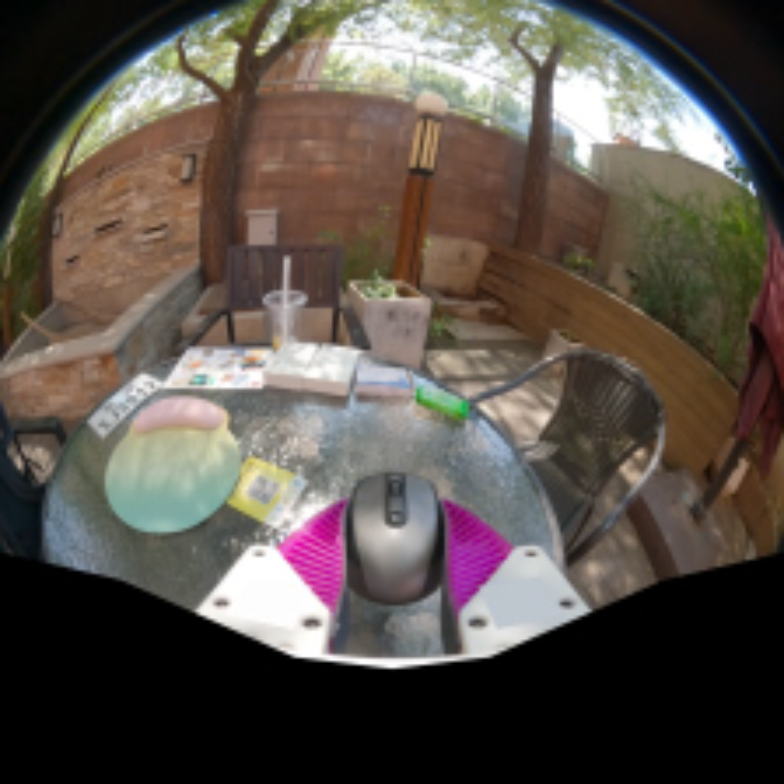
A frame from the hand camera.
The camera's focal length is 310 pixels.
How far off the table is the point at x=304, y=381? Relative to the table, the height of the point at x=304, y=381 is 0.8 inches.
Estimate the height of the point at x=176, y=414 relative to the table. The point at x=176, y=414 is 0.8 inches above the table.
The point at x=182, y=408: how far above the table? Measured up from the table, the point at x=182, y=408 is at 1.0 inches.
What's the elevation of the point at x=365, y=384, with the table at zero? Relative to the table, the height of the point at x=365, y=384 is 0.7 inches.
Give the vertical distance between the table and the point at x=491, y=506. Relative to the table, the height of the point at x=491, y=506 is 0.0 inches.
